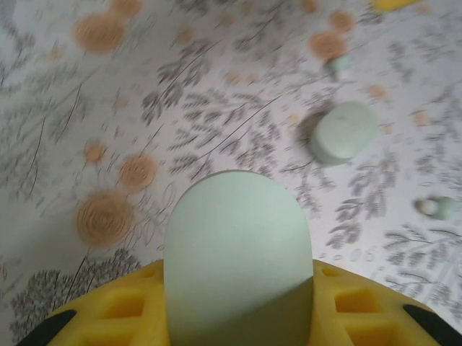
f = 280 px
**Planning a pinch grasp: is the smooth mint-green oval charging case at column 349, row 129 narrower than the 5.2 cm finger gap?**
yep

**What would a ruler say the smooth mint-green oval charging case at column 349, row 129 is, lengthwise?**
Around 6.1 cm, longest side.

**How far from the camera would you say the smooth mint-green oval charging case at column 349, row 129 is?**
Close to 22.3 cm.

